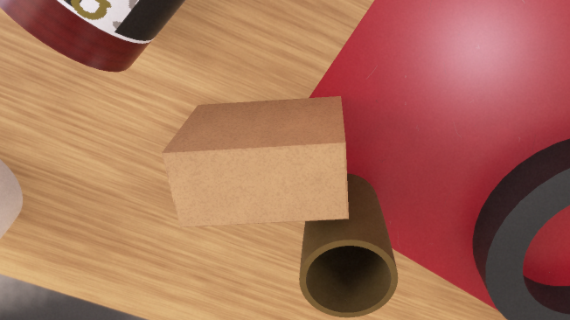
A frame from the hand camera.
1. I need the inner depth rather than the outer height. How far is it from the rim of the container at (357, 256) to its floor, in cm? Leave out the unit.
5.9
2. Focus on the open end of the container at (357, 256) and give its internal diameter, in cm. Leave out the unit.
3.5
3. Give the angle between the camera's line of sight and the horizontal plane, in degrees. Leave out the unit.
65
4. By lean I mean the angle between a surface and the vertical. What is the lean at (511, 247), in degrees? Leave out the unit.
90
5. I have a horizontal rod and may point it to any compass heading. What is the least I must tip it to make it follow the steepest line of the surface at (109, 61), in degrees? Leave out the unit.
59
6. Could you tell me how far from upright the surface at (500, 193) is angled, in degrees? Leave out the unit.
0
